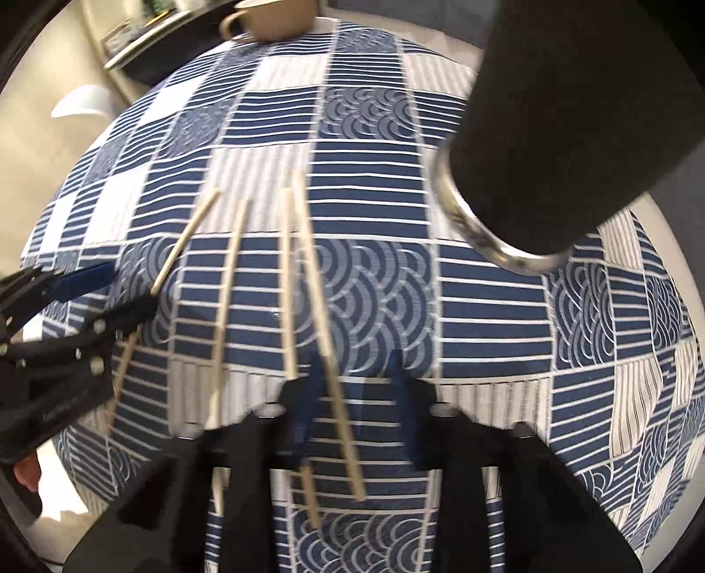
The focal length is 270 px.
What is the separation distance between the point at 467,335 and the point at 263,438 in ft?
0.35

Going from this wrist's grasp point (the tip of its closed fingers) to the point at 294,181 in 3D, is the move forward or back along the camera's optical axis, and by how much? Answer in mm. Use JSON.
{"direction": "forward", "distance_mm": 23}

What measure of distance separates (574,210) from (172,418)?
0.23 meters

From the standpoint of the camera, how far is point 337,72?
0.608 feet

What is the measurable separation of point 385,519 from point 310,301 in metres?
0.12

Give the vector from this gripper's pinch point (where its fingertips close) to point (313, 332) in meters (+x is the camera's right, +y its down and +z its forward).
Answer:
(-0.020, -0.017, 0.001)

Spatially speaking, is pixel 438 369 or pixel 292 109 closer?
pixel 438 369

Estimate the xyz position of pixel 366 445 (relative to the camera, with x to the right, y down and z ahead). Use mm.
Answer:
(7, 74, 116)

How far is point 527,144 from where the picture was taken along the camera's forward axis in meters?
0.08

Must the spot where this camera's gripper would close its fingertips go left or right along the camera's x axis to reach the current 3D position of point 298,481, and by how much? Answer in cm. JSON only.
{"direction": "left", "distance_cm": 2.8}

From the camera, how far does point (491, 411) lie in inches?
4.65

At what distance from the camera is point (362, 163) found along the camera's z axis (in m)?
0.15

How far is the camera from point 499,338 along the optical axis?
0.419 ft

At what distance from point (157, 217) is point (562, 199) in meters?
0.23

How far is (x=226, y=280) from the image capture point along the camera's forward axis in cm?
13.7

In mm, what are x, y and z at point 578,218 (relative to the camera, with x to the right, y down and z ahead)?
(98, -32, 84)

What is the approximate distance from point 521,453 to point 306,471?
10.0 cm

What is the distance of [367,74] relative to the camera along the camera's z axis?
183mm

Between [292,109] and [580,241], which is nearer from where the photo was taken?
[580,241]

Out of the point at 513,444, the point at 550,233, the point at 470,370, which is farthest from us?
the point at 470,370

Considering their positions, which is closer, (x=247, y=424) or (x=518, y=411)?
(x=247, y=424)

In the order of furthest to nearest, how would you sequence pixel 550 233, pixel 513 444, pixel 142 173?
1. pixel 142 173
2. pixel 550 233
3. pixel 513 444

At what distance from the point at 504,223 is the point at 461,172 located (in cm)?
3.7

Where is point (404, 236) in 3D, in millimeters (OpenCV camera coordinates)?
(28, -30, 142)

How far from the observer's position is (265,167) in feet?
0.51

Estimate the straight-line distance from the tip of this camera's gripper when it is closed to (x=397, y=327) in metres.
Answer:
0.03

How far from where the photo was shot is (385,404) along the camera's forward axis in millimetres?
121
